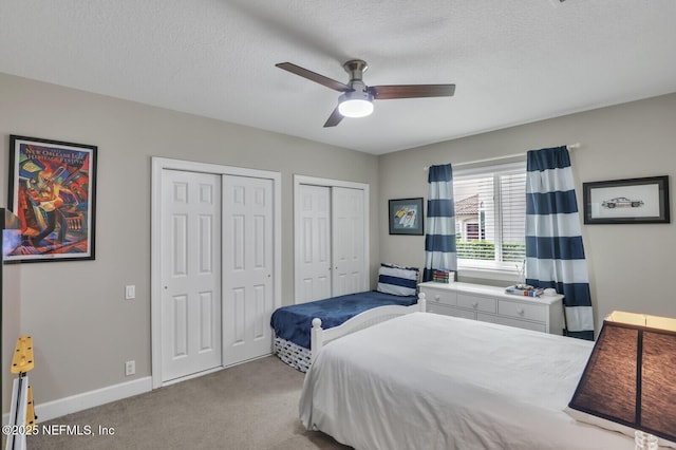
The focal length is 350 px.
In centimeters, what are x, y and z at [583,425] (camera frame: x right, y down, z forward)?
(102, 83, 146)

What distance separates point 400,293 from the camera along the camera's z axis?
4.60m

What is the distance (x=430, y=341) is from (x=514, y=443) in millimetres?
909

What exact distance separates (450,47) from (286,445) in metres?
2.82

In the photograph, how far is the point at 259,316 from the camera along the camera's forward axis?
12.9 ft

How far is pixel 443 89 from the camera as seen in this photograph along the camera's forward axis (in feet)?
7.25

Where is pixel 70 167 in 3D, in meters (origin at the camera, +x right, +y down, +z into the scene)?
(-2.12, -0.46, 2.80)

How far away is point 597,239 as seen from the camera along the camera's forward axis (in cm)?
332

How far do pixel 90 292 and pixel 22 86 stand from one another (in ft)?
5.35

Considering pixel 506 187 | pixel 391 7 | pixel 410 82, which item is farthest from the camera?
pixel 506 187

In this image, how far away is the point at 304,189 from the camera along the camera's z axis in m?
4.43

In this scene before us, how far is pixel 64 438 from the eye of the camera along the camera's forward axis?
2.46m

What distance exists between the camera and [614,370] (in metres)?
1.03

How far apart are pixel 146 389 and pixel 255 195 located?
2.09 metres

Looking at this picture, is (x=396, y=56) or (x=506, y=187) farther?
(x=506, y=187)

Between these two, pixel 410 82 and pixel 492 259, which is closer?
pixel 410 82

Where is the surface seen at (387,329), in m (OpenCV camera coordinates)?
(0.37, 0.78, 2.67)

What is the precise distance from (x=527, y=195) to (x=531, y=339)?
1800 mm

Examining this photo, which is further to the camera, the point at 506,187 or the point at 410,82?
the point at 506,187

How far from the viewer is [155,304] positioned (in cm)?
319

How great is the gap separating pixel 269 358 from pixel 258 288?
0.78 meters

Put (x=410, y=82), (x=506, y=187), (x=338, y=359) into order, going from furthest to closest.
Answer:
(x=506, y=187) → (x=410, y=82) → (x=338, y=359)

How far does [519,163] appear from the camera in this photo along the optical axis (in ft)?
12.7
